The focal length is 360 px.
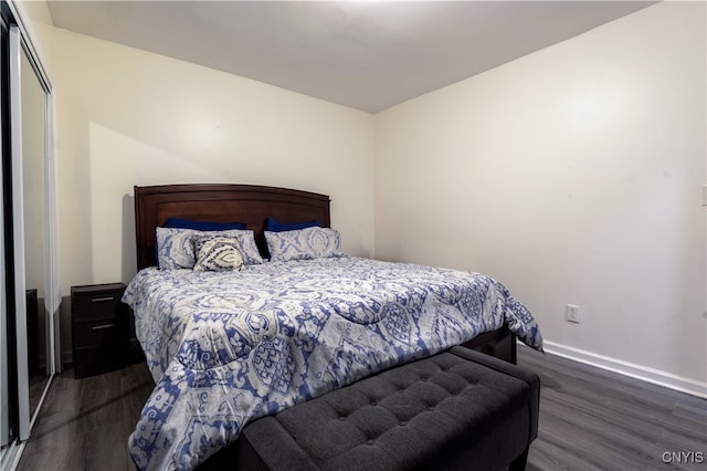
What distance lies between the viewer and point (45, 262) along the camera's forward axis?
2.22 metres

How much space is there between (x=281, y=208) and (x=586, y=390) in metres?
2.83

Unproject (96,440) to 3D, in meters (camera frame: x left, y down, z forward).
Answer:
(1.21, 0.97, 1.69)

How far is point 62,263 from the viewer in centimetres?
261

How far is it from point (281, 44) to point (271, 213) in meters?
1.47

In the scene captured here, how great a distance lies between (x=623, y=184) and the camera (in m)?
2.44

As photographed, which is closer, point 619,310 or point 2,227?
point 2,227

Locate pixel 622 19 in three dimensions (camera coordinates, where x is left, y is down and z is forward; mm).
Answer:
(-1807, -1451, 2406)

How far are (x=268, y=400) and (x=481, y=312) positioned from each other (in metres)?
1.35

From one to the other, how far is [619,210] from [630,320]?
745mm

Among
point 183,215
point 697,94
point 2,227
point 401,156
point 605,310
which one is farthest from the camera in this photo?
point 401,156

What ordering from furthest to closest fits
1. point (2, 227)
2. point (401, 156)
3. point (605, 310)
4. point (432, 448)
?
point (401, 156), point (605, 310), point (2, 227), point (432, 448)

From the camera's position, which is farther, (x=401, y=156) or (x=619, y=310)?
(x=401, y=156)

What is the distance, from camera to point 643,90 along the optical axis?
2.33 metres

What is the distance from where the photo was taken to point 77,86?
2.64 m

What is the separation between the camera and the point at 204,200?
122 inches

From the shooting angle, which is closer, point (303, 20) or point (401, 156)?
point (303, 20)

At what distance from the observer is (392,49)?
2.84 m

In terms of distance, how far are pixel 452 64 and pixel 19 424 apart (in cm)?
364

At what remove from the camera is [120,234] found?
9.33ft

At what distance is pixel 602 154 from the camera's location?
2.53 m

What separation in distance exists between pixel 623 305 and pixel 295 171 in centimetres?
304

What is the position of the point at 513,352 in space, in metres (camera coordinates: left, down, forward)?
(-1.02, 0.75, 2.30)
